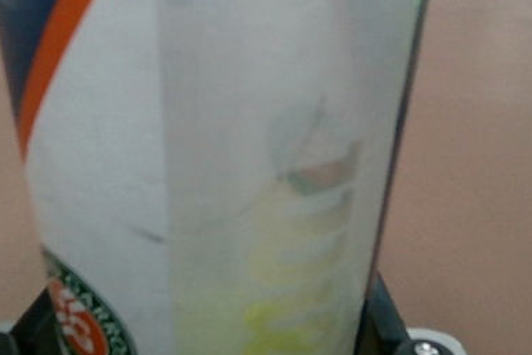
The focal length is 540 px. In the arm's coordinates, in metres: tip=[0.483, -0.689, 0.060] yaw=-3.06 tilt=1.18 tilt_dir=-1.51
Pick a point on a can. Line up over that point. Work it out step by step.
Can: at (223, 85)
Where the gripper would land: below the image
Offset right in the image ≈ 0.002 m
Offset up in the image ≈ -0.053 m (as if seen from straight overhead; perspective puts the point's pixel above the landing spot)
Image right, in the arm's axes = (cos(yaw), sin(yaw)) = (cos(-3.06), sin(-3.06)) = (-0.997, -0.082)
Image up, in the arm's axes = (-sin(yaw), cos(yaw)) = (0.082, -0.997)
Move = offset right * image right + offset up * image up = 0.002 * (-0.997, -0.082) + (-0.053) * (0.082, -0.997) = (-0.006, 0.053) m
Target = tip + move = (0.483, -0.689) + (-0.006, 0.053) = (0.477, -0.636) m
Length of the move = sqrt((-0.006)^2 + 0.053^2) = 0.053 m
Lined up to begin with (within 0.02 m)? 0.053 >= 0.02, so no
